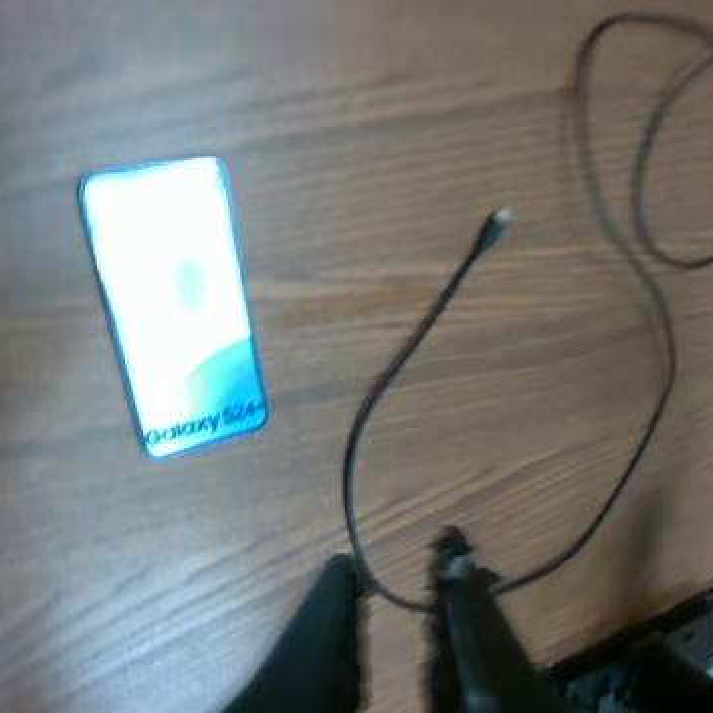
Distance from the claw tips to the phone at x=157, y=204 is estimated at 30.1 cm.
